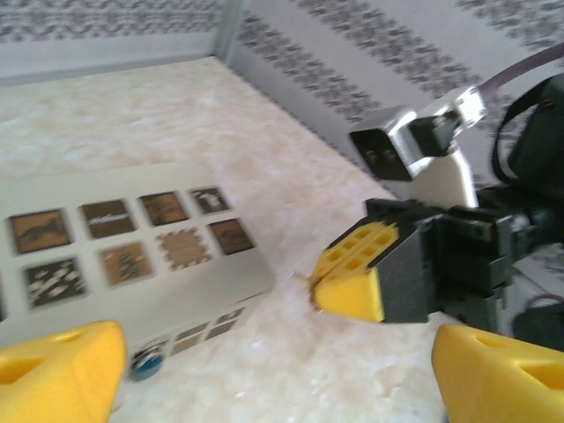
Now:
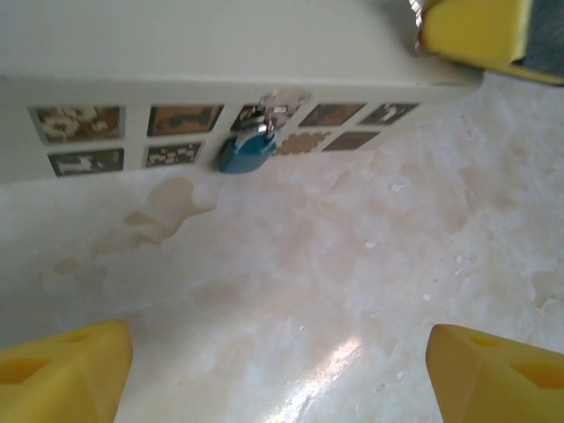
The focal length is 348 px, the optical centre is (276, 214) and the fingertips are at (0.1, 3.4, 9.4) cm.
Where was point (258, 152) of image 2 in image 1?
[151, 366]
